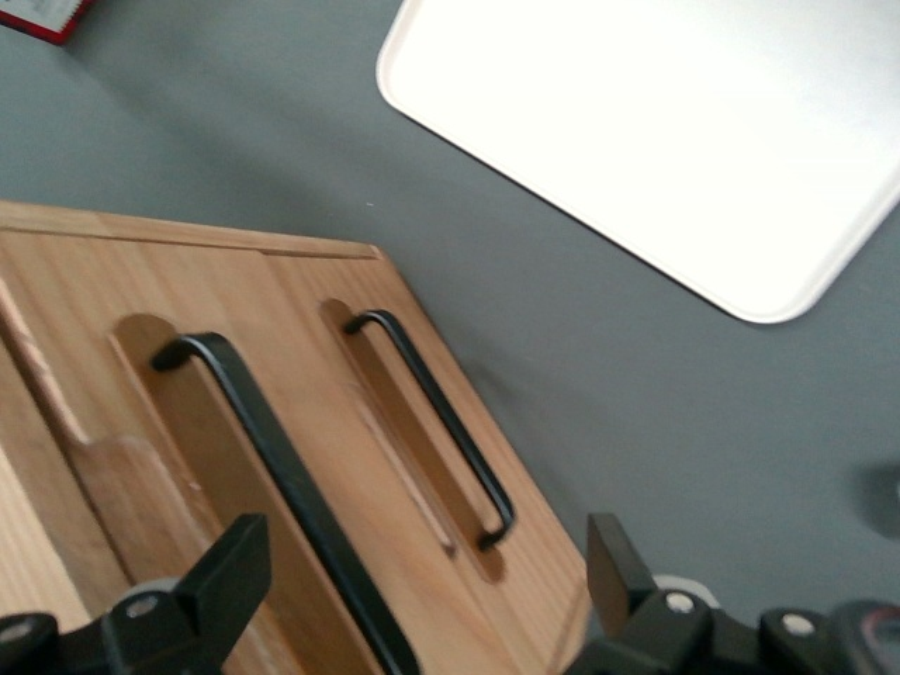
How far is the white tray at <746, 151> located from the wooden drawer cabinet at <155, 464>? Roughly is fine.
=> 40 cm
